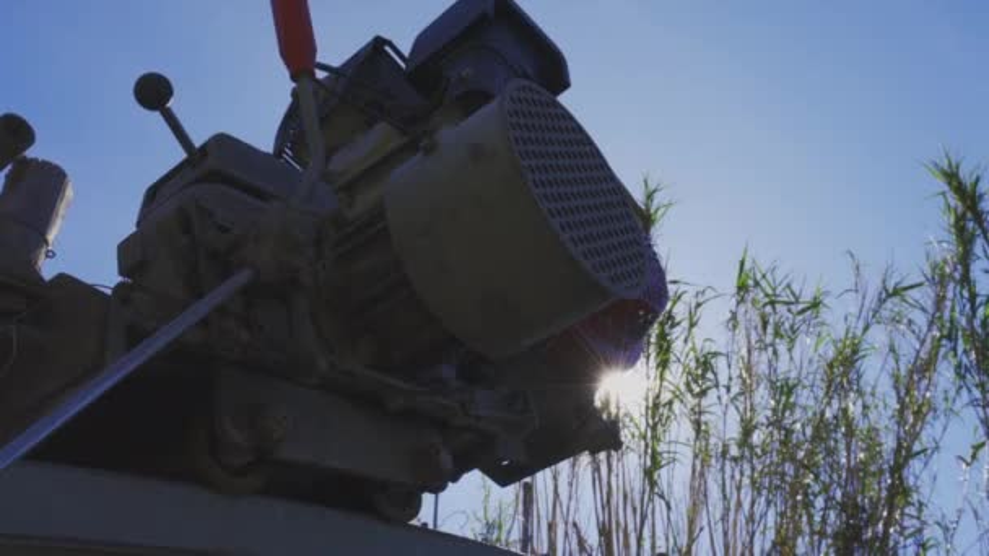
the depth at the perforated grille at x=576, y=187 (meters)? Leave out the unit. 1.41
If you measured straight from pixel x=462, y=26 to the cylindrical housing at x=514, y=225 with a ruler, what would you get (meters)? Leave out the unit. 0.55
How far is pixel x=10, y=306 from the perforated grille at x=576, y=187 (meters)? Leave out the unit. 0.52
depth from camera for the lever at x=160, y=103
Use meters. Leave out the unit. 1.46
